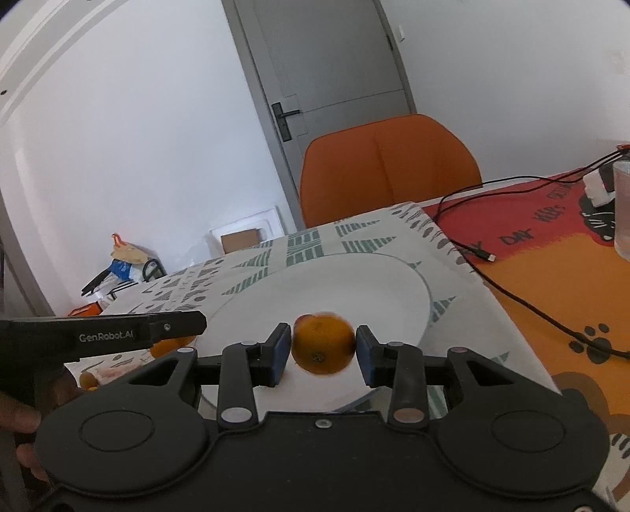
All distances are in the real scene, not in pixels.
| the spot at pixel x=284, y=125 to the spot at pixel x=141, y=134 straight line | 0.96 m |
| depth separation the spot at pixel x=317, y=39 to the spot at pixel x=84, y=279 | 0.55 m |
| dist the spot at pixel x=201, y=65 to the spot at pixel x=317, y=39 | 0.70 m |
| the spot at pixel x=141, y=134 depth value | 1.51 m |
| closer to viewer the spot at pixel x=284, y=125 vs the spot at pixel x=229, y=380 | the spot at pixel x=229, y=380 |
